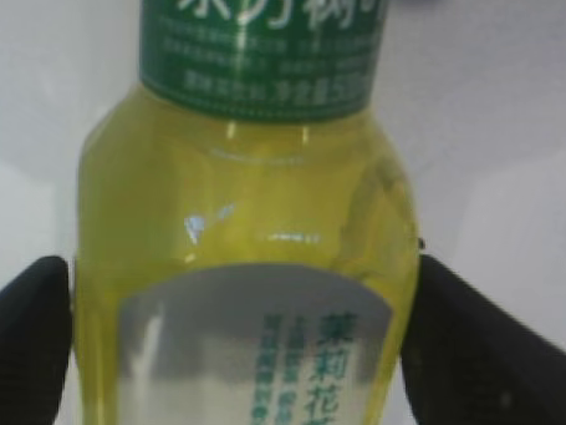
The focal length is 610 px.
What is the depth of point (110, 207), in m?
0.098
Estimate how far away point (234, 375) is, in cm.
9.4
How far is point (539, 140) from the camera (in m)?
0.148
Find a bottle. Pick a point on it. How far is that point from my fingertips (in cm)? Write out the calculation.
Where the fingertips would meet: pixel (236, 298), depth ≈ 12.0 cm
Bottle: pixel (246, 269), depth ≈ 8.7 cm
Forward = object depth − fingertip depth = 8.7 − 12.0 = -3.3 cm
Right of the fingertips ≈ 0.1 cm
Down from the fingertips ≈ -1.3 cm
Straight-line distance = √(forward² + right² + down²) = √((-3.3)² + 0.1² + (-1.3)²) = 3.5 cm
